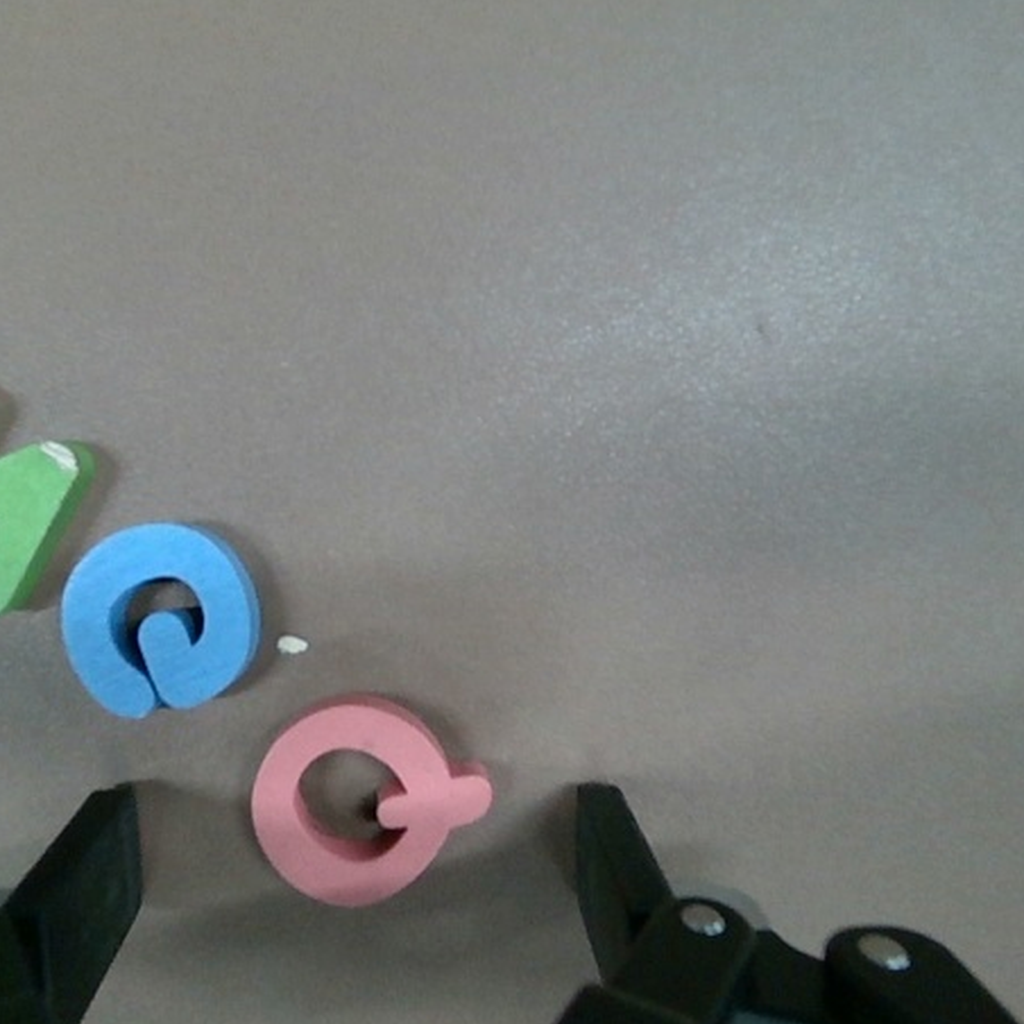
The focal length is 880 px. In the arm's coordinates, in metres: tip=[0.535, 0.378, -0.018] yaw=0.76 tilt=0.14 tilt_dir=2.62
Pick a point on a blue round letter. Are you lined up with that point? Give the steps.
Blue round letter: pixel (152, 617)
Where the gripper would land: (355, 812)
Offset right in the picture ≈ -0.030 m
Offset up in the picture ≈ 0.040 m
Picture right, in the arm's axes = (cos(yaw), sin(yaw)) = (cos(0.76), sin(0.76)) = (0.725, 0.689)
Picture up, in the arm's axes = (-sin(yaw), cos(yaw)) = (-0.689, 0.725)
Move = offset right × picture right + offset up × picture up = -0.030 × (0.725, 0.689) + 0.040 × (-0.689, 0.725) = (-0.049, 0.008) m
New position = tip + move = (0.535, 0.378) + (-0.049, 0.008) = (0.486, 0.386) m
Distance to move = √((-0.049)² + 0.008²) = 0.050 m
Lined up (within 0.02 m)? 0.050 ≥ 0.02, so no
